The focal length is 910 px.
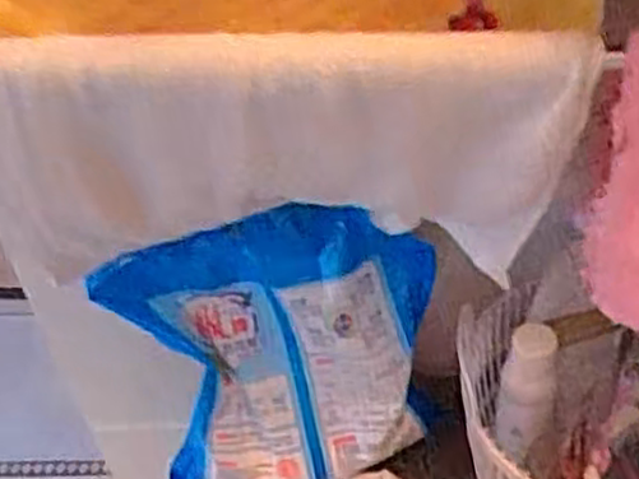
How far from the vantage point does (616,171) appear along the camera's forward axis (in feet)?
1.593

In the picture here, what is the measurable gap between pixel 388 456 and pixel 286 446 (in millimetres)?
85

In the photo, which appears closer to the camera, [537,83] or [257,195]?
[537,83]

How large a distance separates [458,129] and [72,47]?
0.191m

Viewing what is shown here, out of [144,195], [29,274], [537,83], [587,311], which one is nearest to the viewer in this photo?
[537,83]

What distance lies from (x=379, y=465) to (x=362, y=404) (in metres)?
0.071

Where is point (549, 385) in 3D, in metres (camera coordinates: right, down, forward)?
(0.174, 0.110, 0.673)

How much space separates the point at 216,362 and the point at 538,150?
0.334 meters

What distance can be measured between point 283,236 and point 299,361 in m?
0.119

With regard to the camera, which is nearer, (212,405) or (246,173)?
(246,173)

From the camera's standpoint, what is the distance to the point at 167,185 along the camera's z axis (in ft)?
1.720

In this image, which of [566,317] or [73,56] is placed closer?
[73,56]

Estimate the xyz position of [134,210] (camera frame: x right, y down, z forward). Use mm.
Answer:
(-106, -16, 547)

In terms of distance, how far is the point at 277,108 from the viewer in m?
0.459

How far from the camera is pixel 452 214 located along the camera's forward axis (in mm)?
551

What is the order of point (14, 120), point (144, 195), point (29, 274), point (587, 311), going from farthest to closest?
1. point (587, 311)
2. point (29, 274)
3. point (144, 195)
4. point (14, 120)

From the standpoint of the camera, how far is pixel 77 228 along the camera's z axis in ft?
1.836

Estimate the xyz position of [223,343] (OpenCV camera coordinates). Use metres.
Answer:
(-0.073, 0.080, 0.712)

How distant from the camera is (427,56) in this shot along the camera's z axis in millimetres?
440

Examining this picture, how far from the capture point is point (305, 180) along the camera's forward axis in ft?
1.691

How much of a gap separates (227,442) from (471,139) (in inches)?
13.92

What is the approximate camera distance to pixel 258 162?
1.635ft

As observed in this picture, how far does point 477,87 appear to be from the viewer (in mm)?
443
